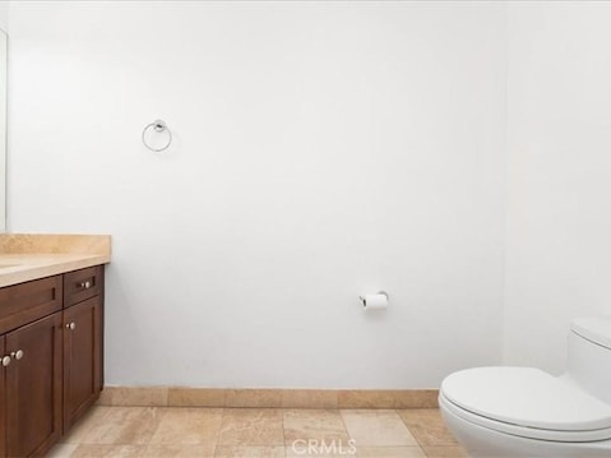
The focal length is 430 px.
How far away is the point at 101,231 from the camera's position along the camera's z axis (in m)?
2.12

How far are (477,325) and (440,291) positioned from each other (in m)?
0.26

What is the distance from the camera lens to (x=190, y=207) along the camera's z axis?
215 centimetres

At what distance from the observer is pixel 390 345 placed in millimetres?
2245

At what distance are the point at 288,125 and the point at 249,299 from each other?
2.97 feet

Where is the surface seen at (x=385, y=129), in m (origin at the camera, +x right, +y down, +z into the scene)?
(0.40, -0.51, 2.23)

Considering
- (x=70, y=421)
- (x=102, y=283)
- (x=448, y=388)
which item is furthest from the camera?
(x=102, y=283)

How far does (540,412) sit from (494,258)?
111cm

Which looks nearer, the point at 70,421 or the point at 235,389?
the point at 70,421

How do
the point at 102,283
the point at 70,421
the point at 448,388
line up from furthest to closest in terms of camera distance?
the point at 102,283 > the point at 70,421 > the point at 448,388

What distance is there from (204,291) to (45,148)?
1.09 m

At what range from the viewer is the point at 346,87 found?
2210 mm

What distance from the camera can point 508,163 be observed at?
2.28 m

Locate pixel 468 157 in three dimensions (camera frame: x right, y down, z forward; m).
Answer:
(0.83, -0.36, 2.27)

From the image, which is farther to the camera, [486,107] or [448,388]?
[486,107]

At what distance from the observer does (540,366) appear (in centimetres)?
206

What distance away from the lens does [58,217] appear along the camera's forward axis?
2102mm

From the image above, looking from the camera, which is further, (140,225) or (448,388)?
(140,225)

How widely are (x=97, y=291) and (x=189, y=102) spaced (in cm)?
104

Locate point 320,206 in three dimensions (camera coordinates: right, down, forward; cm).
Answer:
(7, -12, 220)

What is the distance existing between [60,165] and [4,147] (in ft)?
0.93

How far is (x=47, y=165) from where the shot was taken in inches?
82.6

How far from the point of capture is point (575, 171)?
6.10 ft
